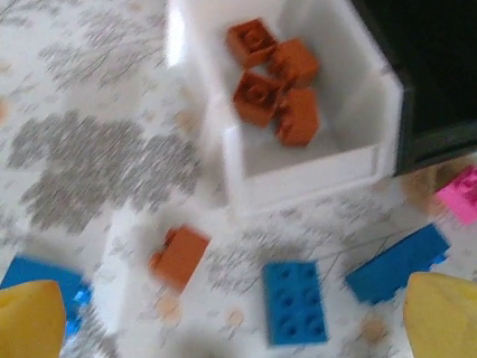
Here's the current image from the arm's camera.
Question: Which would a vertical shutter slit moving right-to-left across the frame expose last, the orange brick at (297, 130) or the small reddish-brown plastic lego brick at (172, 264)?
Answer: the small reddish-brown plastic lego brick

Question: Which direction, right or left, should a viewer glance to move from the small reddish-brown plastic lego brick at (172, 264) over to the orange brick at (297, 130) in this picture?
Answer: right

